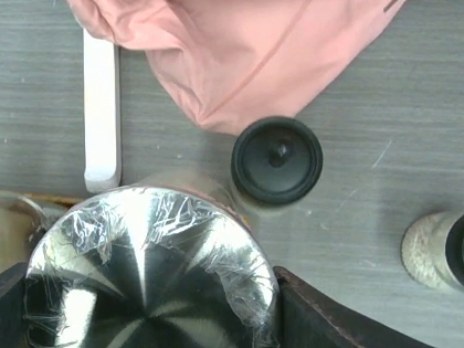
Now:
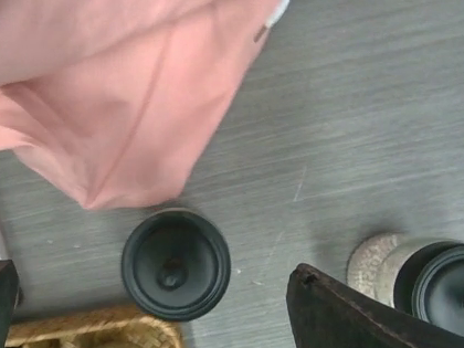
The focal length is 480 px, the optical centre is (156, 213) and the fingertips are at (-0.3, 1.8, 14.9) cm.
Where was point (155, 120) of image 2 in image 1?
[274, 69]
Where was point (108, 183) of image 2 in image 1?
[223, 107]
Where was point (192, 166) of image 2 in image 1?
[295, 114]
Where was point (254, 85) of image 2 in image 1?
[364, 63]
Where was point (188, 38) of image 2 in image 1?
[322, 8]
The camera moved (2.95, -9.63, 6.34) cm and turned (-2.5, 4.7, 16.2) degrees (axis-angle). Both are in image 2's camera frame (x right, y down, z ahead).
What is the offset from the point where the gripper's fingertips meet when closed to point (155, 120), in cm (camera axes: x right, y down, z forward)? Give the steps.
Match in image 1: (274, 69)
Lens distortion: small
With the camera's turn undone = (274, 69) rotated by (2.5, -4.7, -16.2) degrees = (187, 26)
Parallax in y = 26 - 120 = -94 px
Pixels from centre = 26 - 213 = -187 px
Depth = (focal length × move down - pixels from centre × move ahead) / parallax = (480 × (-9.63) - (-187) × 6.34) / (-94) = (-4622.4 - (-1185.58)) / (-94) = -3436.82 / (-94) = 36.6 cm
Right of the camera = (x - centre x) × depth / focal length = (155 - 156) × 36.6 / 480 = -0.1 cm
Down from the camera = (y - centre y) × depth / focal length = (120 - 213) × 36.6 / 480 = -7.1 cm
From the fingertips = (right, down, depth) - fingertips = (-0.1, -7.1, 36.6) - (-0.3, 1.8, 14.9) = (0.2, -8.9, 21.7) cm
Between the fingers? no
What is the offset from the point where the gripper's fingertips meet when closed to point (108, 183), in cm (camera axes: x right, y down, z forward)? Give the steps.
Match in image 1: (223, 107)
Lens distortion: small
With the camera's turn undone = (223, 107) rotated by (2.5, -4.7, -16.2) degrees = (149, 77)
Parallax in y = 77 - 183 = -106 px
Pixels from centre = 77 - 213 = -136 px
Depth = (focal length × move down - pixels from centre × move ahead) / parallax = (480 × (-9.63) - (-136) × 6.34) / (-106) = (-4622.4 - (-862.24)) / (-106) = -3760.16 / (-106) = 35.5 cm
Right of the camera = (x - centre x) × depth / focal length = (108 - 156) × 35.5 / 480 = -3.5 cm
Down from the camera = (y - centre y) × depth / focal length = (183 - 213) × 35.5 / 480 = -2.2 cm
From the fingertips = (right, down, depth) - fingertips = (-3.5, -2.2, 35.5) - (-0.3, 1.8, 14.9) = (-3.2, -4.0, 20.6) cm
Between the fingers? no
